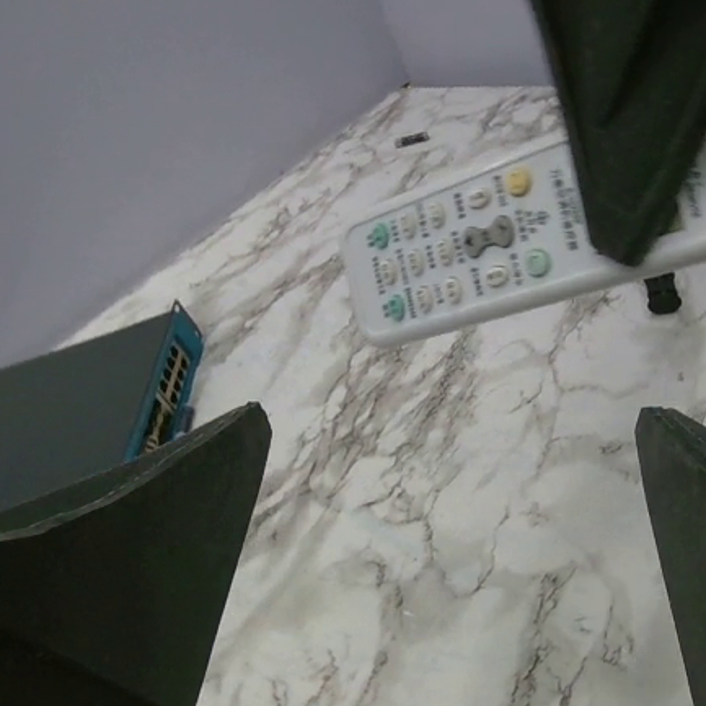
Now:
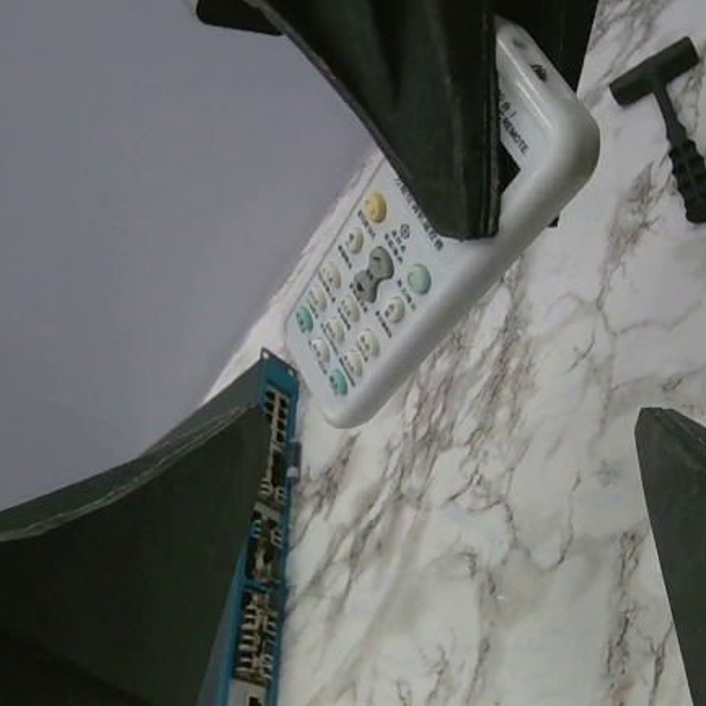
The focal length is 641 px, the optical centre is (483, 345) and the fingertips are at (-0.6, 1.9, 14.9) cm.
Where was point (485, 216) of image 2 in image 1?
[641, 249]
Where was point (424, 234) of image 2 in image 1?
[560, 230]
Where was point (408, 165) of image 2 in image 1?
[592, 176]
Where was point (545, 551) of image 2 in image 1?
[462, 577]
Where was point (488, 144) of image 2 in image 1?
[671, 197]
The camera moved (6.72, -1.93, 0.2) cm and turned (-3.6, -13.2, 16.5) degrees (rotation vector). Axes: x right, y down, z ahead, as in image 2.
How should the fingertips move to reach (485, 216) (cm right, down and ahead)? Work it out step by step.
Same point in image 1: (641, 249)
Lens distortion: small
Corrected for the turn = (641, 249) rotated by (3.6, 13.2, -16.5) degrees = (767, 130)
Shift in x = 767 − 485 = 282 px
Pixels from centre = 767 − 483 = 284 px
Depth = (focal length × move right − pixels from centre × move ahead) ÷ shift = (641 × 6.72 − 284 × 0.2) ÷ 282 = (4307.52 − 56.8) ÷ 282 = 4250.72 ÷ 282 = 15.1 cm
Right of the camera = (x − centre x) × depth ÷ focal length = (485 − 483) × 15.1 ÷ 641 = 0.0 cm
Down from the camera = (y − centre y) × depth ÷ focal length = (216 − 345) × 15.1 ÷ 641 = -3.0 cm
From the fingertips = (right, down, depth) − fingertips = (0.0, -3.0, 15.1) − (-0.6, 1.9, 14.9) = (0.6, -4.9, 0.2) cm
If I closed now, would that point be between the fingertips? no
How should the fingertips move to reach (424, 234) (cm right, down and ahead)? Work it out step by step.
Same point in image 1: (560, 230)
Lens distortion: small
Corrected for the turn = (560, 230) rotated by (3.6, 13.2, -16.5) degrees = (672, 141)
Shift in x = 672 − 424 = 248 px
Pixels from centre = 672 − 483 = 189 px
Depth = (focal length × move right − pixels from centre × move ahead) ÷ shift = (641 × 6.72 − 189 × 0.2) ÷ 248 = (4307.52 − 37.8) ÷ 248 = 4269.72 ÷ 248 = 17.2 cm
Right of the camera = (x − centre x) × depth ÷ focal length = (424 − 483) × 17.2 ÷ 641 = -1.6 cm
Down from the camera = (y − centre y) × depth ÷ focal length = (234 − 345) × 17.2 ÷ 641 = -3.0 cm
From the fingertips = (right, down, depth) − fingertips = (-1.6, -3.0, 17.2) − (-0.6, 1.9, 14.9) = (-1.0, -4.9, 2.3) cm
If I closed now, would that point be between the fingertips? no
